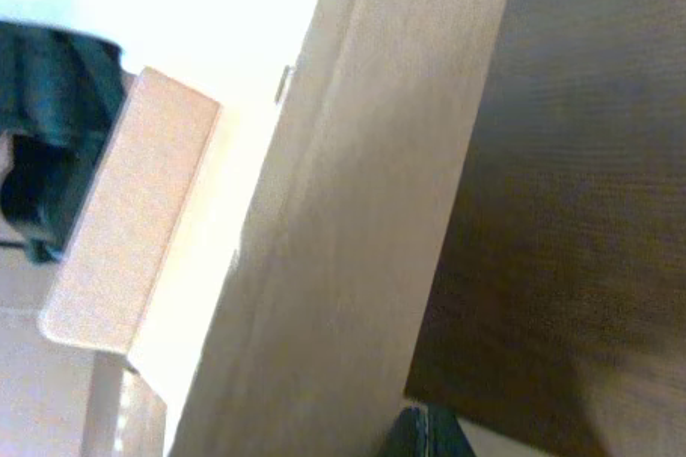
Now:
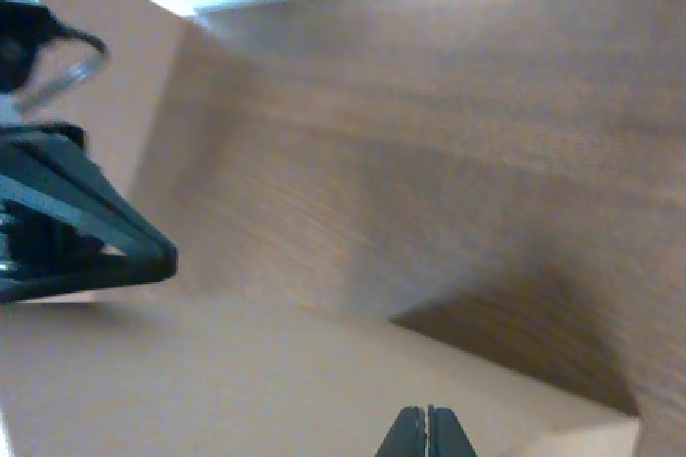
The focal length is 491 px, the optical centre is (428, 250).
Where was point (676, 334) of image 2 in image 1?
[599, 255]
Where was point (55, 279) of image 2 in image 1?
moved
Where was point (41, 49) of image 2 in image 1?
moved
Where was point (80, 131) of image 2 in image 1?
moved
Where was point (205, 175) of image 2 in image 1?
hidden
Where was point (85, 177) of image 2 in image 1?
moved
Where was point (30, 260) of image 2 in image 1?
moved
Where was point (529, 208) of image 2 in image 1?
hidden
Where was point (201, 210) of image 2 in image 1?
hidden
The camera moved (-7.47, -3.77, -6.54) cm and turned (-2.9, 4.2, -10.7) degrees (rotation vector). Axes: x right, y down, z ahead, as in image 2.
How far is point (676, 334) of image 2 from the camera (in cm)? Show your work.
In image 1: (599, 255)
Lens distortion: small
Without the rotation = (599, 255) rotated by (2.9, -4.2, 10.7) degrees = (558, 258)
Parallax in x = 558 − 676 = -118 px
Pixels from centre = 558 − 428 = 130 px
Depth = (focal length × move right − pixels from centre × move ahead) / parallax = (491 × (-7.47) − 130 × (-6.54)) / (-118) = (-3667.77 − (-850.2)) / (-118) = -2817.57 / (-118) = 23.9 cm
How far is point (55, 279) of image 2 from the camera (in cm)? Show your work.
In image 1: it moved, so can't triangulate
Depth by eye ≈ 20.3 cm
